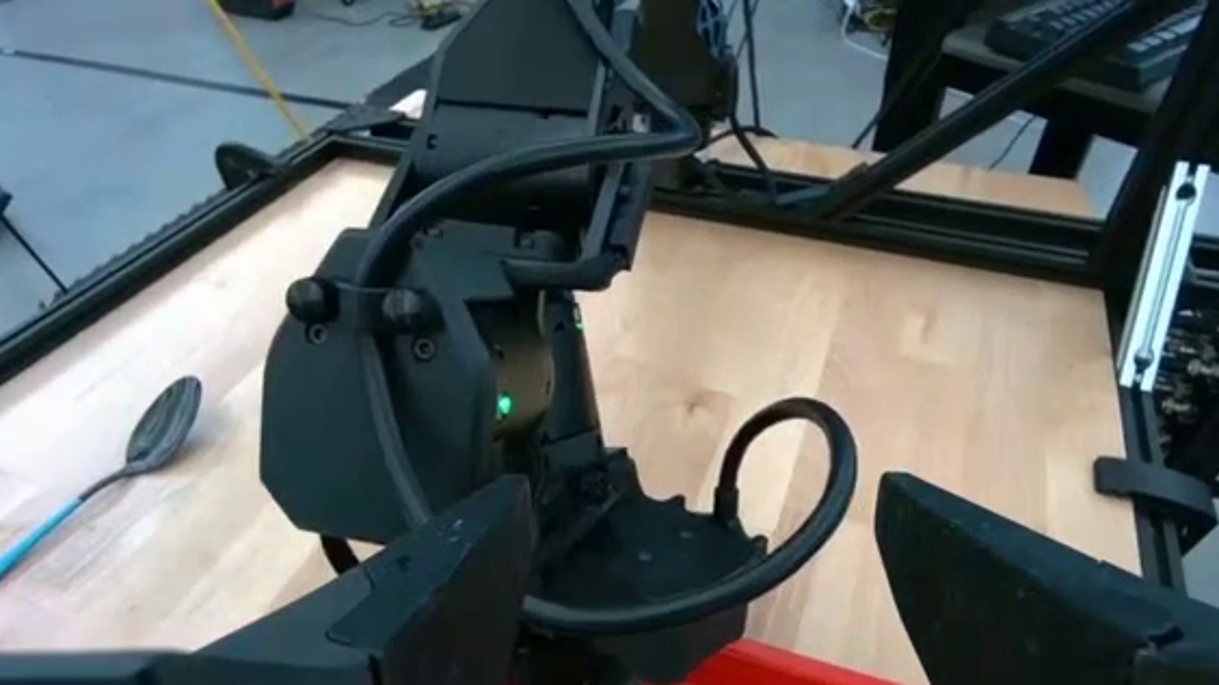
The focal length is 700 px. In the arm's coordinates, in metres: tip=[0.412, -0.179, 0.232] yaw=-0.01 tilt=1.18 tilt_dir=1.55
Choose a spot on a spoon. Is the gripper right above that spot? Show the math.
Spoon: pixel (167, 420)
Where the gripper would land: below the picture
Offset right in the picture ≈ -0.304 m
Offset up in the picture ≈ 0.242 m
Picture right, in the arm's axes = (cos(yaw), sin(yaw)) = (cos(-0.01), sin(-0.01)) = (1.000, -0.010)
Picture up, in the arm's axes = (-sin(yaw), cos(yaw)) = (0.010, 1.000)
Move = offset right * picture right + offset up * picture up = -0.304 * (1.000, -0.010) + 0.242 * (0.010, 1.000) = (-0.302, 0.245) m
Target = tip + move = (0.412, -0.179) + (-0.302, 0.245) = (0.110, 0.066) m
Length of the move = sqrt((-0.302)^2 + 0.245^2) = 0.389 m
Lined up (within 0.02 m)? 0.389 >= 0.02, so no
